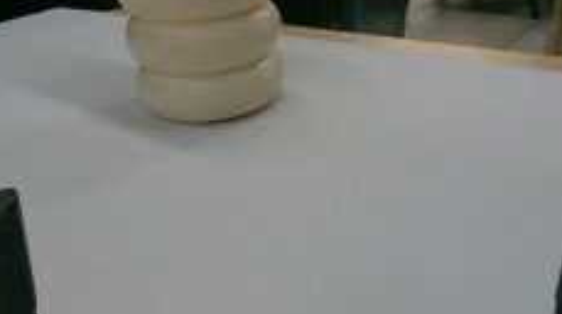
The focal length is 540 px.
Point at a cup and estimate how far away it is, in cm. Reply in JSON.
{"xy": [207, 33], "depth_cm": 31.7}
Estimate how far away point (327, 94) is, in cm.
38.3
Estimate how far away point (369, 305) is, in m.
0.20
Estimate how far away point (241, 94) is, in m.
0.34
